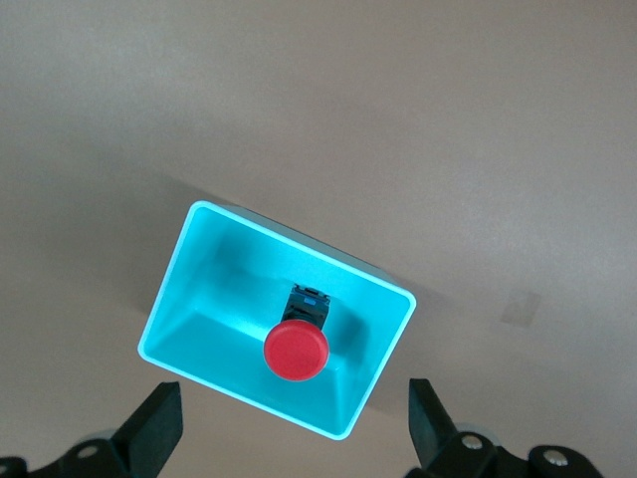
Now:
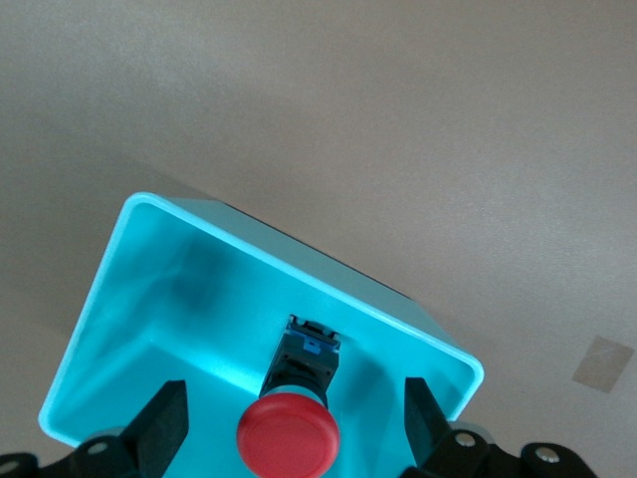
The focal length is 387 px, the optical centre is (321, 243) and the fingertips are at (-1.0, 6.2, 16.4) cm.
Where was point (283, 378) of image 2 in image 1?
[291, 317]
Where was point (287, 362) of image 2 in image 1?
[293, 309]
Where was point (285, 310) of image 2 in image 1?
[290, 281]
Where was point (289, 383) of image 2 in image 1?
[295, 318]
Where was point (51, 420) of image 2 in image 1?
[145, 351]
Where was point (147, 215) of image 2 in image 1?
[202, 216]
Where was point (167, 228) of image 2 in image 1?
[210, 225]
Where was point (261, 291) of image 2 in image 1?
[273, 266]
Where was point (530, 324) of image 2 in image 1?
[466, 282]
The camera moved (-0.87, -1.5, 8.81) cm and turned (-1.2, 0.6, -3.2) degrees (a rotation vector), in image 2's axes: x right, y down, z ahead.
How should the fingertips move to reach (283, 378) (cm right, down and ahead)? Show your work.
Match in image 1: (291, 317)
Lens distortion: small
With the camera's turn undone = (291, 317) rotated by (1.2, -0.6, 3.2) degrees = (283, 307)
Disparity in y = 307 - 378 = -71 px
Pixels from centre = 307 - 243 = 64 px
Depth = (focal length · move down - pixels from centre · move ahead) / disparity = (387 · (-1.5) - 64 · 8.81) / (-71) = (-580.5 - 563.84) / (-71) = -1144.34 / (-71) = 16.1 cm
Right of the camera = (x - centre x) · depth / focal length = (283 - 321) · 16.1 / 387 = -1.6 cm
Down from the camera = (y - centre y) · depth / focal length = (378 - 243) · 16.1 / 387 = 5.6 cm
Offset = (right, down, depth) - fingertips = (-1.6, 5.6, 16.1) - (-1.0, 6.2, 16.4) = (-0.6, -0.6, -0.3) cm
If I closed now, would that point be between the fingertips? yes
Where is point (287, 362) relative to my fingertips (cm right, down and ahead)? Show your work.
Match in image 1: (293, 309)
Lens distortion: small
With the camera's turn undone = (293, 309) rotated by (1.2, -0.6, 3.2) degrees = (286, 299)
Disparity in y = 299 - 362 = -63 px
Pixels from centre = 299 - 243 = 56 px
Depth = (focal length · move down - pixels from centre · move ahead) / disparity = (387 · (-1.5) - 56 · 8.81) / (-63) = (-580.5 - 493.36) / (-63) = -1073.86 / (-63) = 17.0 cm
Right of the camera = (x - centre x) · depth / focal length = (287 - 321) · 17.0 / 387 = -1.5 cm
Down from the camera = (y - centre y) · depth / focal length = (362 - 243) · 17.0 / 387 = 5.2 cm
Offset = (right, down, depth) - fingertips = (-1.5, 5.2, 17.0) - (-1.0, 6.2, 16.4) = (-0.5, -1.0, 0.6) cm
If I closed now, would that point be between the fingertips? maybe
